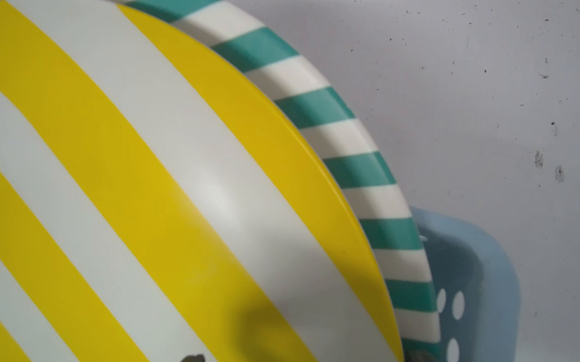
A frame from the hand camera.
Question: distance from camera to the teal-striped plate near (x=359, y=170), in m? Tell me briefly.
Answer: The z-distance from the camera to the teal-striped plate near (x=359, y=170) is 0.095 metres.

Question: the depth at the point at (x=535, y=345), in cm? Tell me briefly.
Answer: The z-distance from the camera to the point at (x=535, y=345) is 16.1 centimetres.

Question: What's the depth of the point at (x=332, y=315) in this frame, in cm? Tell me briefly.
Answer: From the lens, the point at (x=332, y=315) is about 9.4 centimetres away.

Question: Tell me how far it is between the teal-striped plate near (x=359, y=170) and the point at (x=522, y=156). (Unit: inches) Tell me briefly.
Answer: As the crow flies, the teal-striped plate near (x=359, y=170) to the point at (x=522, y=156) is 5.9 inches.

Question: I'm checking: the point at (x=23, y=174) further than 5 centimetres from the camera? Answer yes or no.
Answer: Yes.

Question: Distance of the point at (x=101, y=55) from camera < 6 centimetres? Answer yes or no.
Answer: No.

